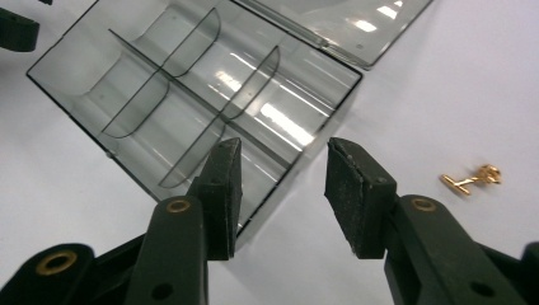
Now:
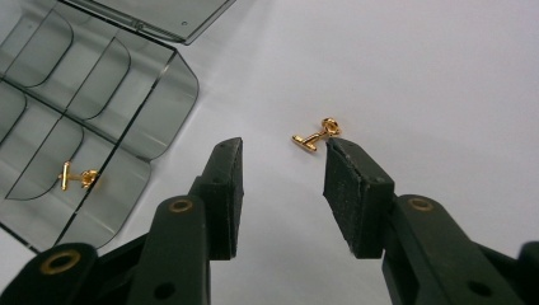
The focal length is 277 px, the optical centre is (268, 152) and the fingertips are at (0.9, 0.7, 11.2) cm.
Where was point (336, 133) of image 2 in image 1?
[496, 182]
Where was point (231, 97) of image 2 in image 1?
[378, 123]
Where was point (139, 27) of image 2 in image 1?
[323, 45]
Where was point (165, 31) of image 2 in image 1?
[350, 53]
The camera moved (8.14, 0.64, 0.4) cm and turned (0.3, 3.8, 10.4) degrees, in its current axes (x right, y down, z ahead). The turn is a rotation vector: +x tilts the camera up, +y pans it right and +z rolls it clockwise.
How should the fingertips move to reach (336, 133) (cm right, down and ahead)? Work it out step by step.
In image 1: (496, 182)
Lens distortion: small
Without the rotation = (496, 182) rotated by (-0.3, -3.8, -10.4) degrees = (469, 144)
Shift in x = 469 − 336 = 133 px
Pixels from centre = 469 − 268 = 201 px
Depth = (focal length × move right − pixels from centre × move ahead) / shift = (277 × 8.14 − 201 × 0.4) / 133 = (2254.78 − 80.4) / 133 = 2174.38 / 133 = 16.3 cm
Right of the camera = (x − centre x) × depth / focal length = (336 − 268) × 16.3 / 277 = 4.0 cm
Down from the camera = (y − centre y) × depth / focal length = (133 − 152) × 16.3 / 277 = -1.1 cm
Offset = (right, down, depth) − fingertips = (4.0, -1.1, 16.3) − (0.9, 0.7, 11.2) = (3.1, -1.8, 5.1) cm
Is that point where the fingertips would close? no
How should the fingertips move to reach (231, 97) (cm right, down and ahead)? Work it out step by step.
In image 1: (378, 123)
Lens distortion: small
Without the rotation = (378, 123) rotated by (-0.3, -3.8, -10.4) degrees = (351, 108)
Shift in x = 351 − 231 = 120 px
Pixels from centre = 351 − 268 = 83 px
Depth = (focal length × move right − pixels from centre × move ahead) / shift = (277 × 8.14 − 83 × 0.4) / 120 = (2254.78 − 33.2) / 120 = 2221.58 / 120 = 18.5 cm
Right of the camera = (x − centre x) × depth / focal length = (231 − 268) × 18.5 / 277 = -2.5 cm
Down from the camera = (y − centre y) × depth / focal length = (97 − 152) × 18.5 / 277 = -3.7 cm
Offset = (right, down, depth) − fingertips = (-2.5, -3.7, 18.5) − (0.9, 0.7, 11.2) = (-3.4, -4.4, 7.3) cm
Is that point where the fingertips would close? no
